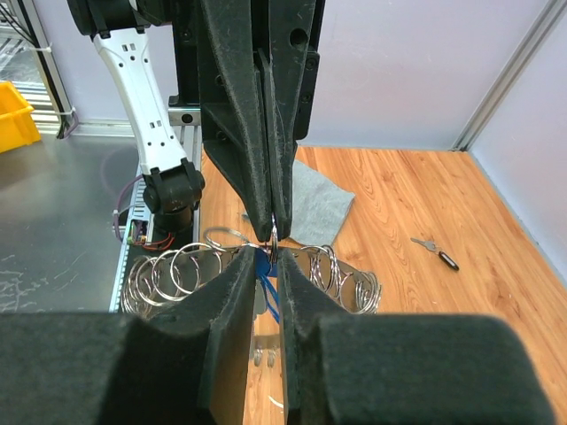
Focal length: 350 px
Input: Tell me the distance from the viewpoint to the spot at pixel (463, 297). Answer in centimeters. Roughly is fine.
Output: 63 centimeters
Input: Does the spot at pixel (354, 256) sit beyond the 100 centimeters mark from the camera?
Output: no
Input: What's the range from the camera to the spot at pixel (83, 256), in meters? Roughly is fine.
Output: 0.57 meters
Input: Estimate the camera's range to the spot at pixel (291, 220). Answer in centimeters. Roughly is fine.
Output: 14 centimeters
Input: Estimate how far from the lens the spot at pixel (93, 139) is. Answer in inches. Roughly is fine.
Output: 30 inches
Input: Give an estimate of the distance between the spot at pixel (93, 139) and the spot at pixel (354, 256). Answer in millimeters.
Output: 615 millimeters
